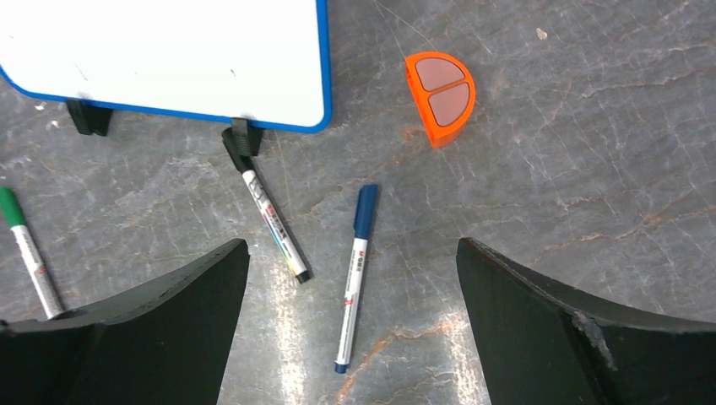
### hey, is the orange half-round block near 440,96 to the right of the gripper right now?
Yes.

### in the image, relative to the orange half-round block near 440,96, is the black marker near 269,212 left or right?
Left.

### Estimate from the photo: is the blue marker near 355,279 more than 50 mm from the gripper's fingertips in a straight line?
Yes.

### From the orange half-round block near 440,96, is the black marker near 269,212 down or up in the frame?
Down.

